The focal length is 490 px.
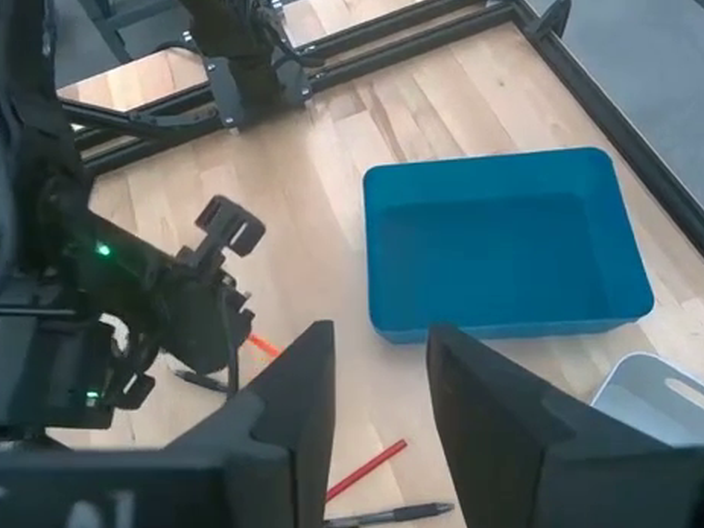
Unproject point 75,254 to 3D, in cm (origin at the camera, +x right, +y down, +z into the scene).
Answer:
(-14.9, -0.5, 26.2)

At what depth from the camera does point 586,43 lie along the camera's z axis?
1.813 meters

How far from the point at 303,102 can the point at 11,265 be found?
48.7 cm

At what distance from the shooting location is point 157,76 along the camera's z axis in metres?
0.725

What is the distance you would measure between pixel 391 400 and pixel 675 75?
179.8cm

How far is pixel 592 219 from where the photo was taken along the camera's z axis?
0.550 metres

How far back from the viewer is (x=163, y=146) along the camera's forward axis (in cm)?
66.7

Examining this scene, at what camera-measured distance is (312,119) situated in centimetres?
66.6

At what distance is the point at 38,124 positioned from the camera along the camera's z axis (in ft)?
0.801

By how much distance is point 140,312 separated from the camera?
32.6cm

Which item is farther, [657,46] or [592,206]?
[657,46]

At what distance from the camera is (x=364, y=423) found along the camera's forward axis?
19.27 inches

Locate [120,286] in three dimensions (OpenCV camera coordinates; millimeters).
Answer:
(-143, 14, 303)

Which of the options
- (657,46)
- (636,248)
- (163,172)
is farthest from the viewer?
(657,46)

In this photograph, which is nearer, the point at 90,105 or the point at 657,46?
the point at 90,105

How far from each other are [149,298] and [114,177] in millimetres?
408

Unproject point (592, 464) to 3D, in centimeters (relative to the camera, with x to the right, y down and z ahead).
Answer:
(2.5, 2.1, 5.2)

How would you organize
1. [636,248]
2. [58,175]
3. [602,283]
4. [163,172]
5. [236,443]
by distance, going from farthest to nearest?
[163,172] → [602,283] → [636,248] → [58,175] → [236,443]

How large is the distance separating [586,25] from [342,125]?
1646 millimetres

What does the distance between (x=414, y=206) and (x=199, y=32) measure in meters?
0.308

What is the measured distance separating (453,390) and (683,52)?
215.5 centimetres

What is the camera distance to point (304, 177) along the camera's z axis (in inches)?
24.65

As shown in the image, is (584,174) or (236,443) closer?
(236,443)
